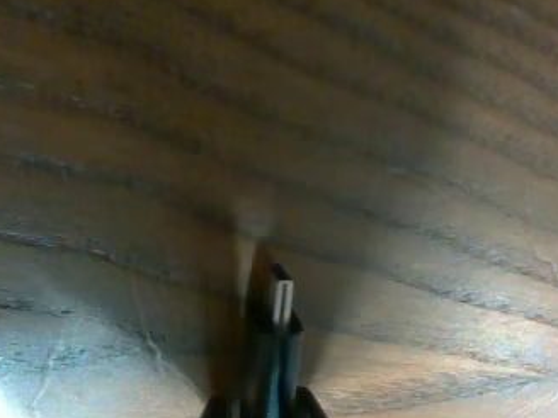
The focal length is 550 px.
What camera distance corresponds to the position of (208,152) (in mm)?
70

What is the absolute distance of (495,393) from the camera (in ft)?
0.396

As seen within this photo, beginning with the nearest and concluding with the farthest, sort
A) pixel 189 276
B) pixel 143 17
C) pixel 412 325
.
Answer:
1. pixel 143 17
2. pixel 189 276
3. pixel 412 325

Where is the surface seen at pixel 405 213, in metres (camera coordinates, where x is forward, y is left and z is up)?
(0.085, -0.019, -0.001)

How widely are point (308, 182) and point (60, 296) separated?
0.038 m

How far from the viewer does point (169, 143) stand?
6.7cm

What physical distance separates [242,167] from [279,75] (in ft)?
0.042

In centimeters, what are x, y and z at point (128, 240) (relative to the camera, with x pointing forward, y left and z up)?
(7.3, 2.0, -0.4)

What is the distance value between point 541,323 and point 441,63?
0.065 m

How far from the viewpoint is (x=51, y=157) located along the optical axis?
0.209ft

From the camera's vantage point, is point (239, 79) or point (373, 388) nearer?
point (239, 79)

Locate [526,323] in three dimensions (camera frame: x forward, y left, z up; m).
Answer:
(0.110, -0.049, -0.023)

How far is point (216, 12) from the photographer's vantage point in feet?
0.200

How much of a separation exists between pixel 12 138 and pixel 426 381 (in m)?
0.088

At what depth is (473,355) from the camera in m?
0.111

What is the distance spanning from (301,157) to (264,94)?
1.1 centimetres

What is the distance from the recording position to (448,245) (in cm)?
9.1

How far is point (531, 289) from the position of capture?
0.104 metres

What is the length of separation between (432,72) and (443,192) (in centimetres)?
2.0

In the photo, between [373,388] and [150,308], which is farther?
[373,388]

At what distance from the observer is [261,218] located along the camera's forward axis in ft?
0.254

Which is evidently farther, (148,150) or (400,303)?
(400,303)

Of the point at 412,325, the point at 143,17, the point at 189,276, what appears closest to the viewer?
the point at 143,17
